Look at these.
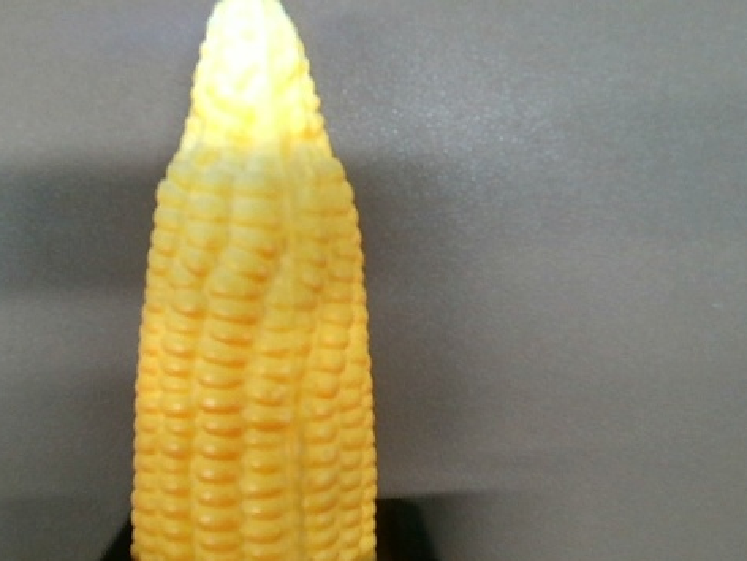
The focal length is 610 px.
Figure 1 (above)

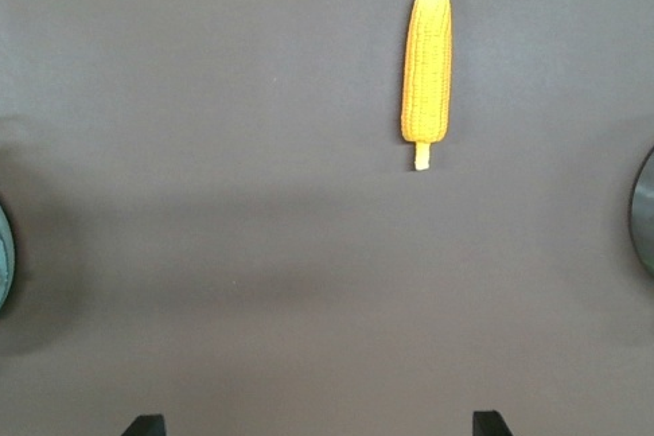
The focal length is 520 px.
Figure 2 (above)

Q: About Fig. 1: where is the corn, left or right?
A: left
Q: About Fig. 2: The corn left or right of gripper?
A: right
